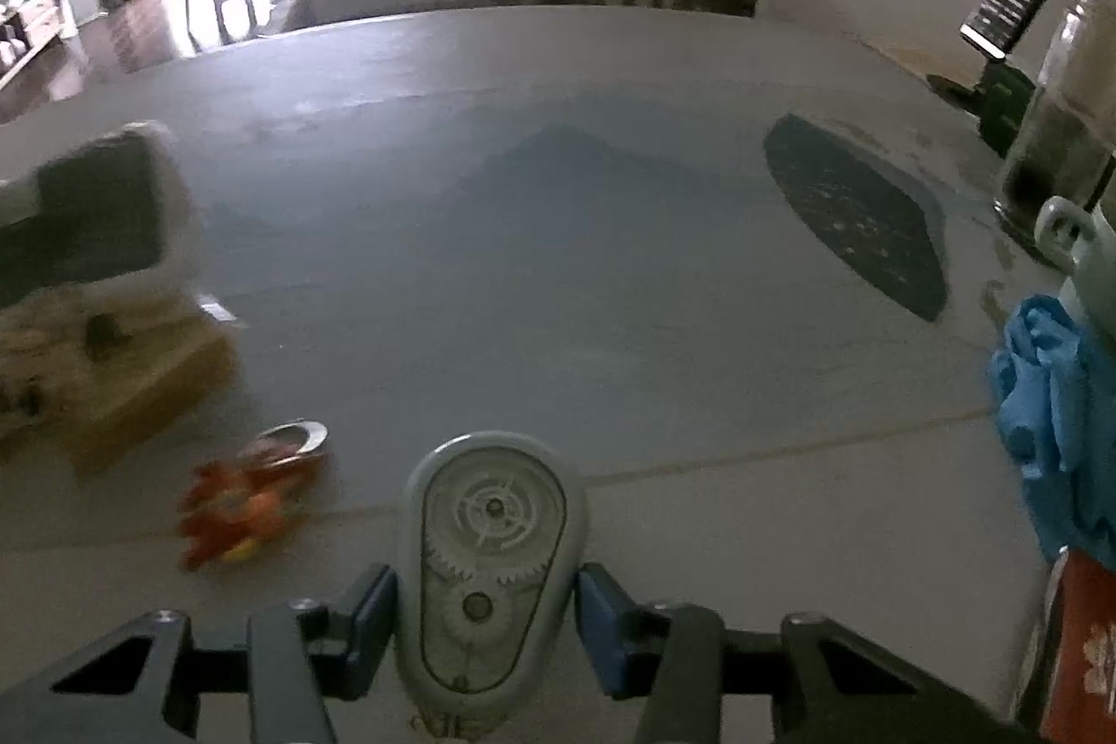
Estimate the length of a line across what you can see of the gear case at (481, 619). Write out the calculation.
True size ≈ 6.9 cm
Endpoints: (468, 739), (504, 432)
Size in pixels = sqrt((504 - 468)^2 + (739 - 432)^2) = 309 px
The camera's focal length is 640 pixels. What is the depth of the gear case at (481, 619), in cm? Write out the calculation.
Depth = focal length * true size / size in pixels = 640 * 6.9 / 309 = 14.3 cm
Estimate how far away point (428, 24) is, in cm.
43.9
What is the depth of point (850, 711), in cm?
6.1
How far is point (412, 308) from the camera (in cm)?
25.6
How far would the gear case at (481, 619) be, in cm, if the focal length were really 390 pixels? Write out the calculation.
Depth = focal length * true size / size in pixels = 390 * 6.9 / 309 = 8.7 cm
